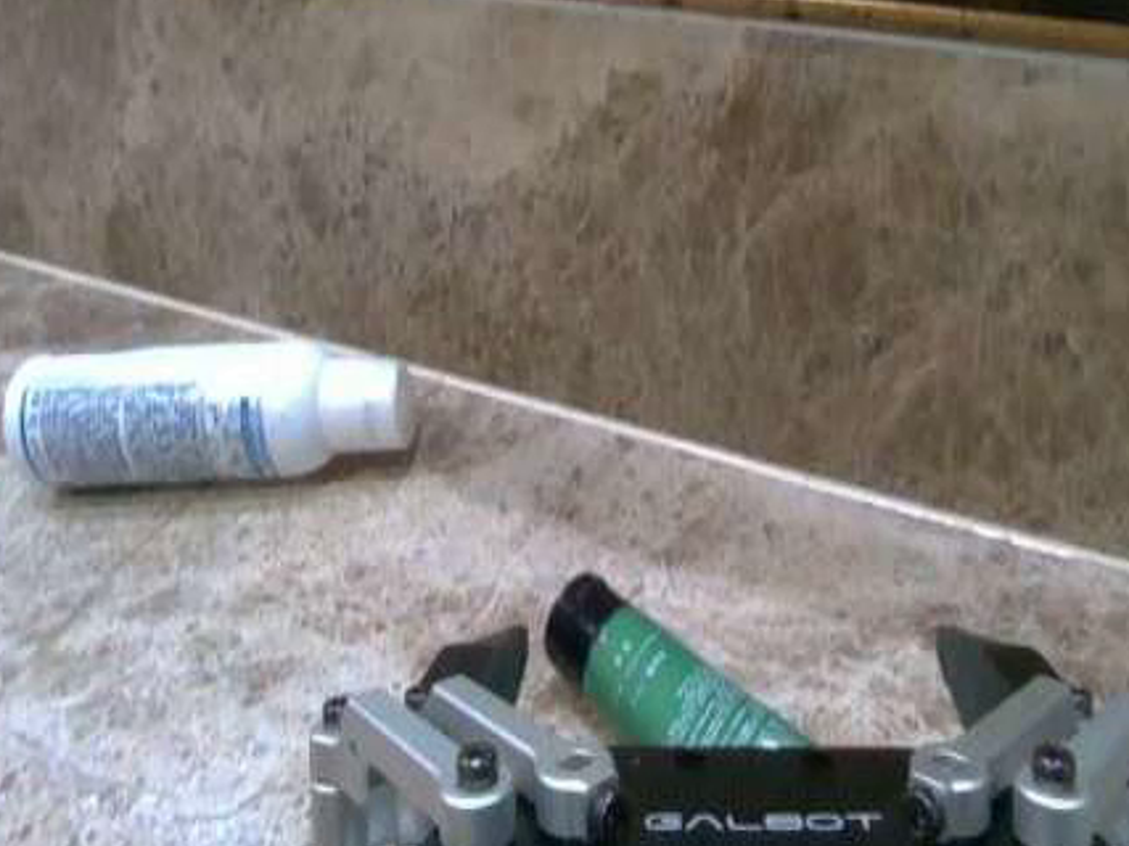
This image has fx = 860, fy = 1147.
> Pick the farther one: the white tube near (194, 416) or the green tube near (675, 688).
The white tube
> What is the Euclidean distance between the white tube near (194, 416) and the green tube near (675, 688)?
19.4cm
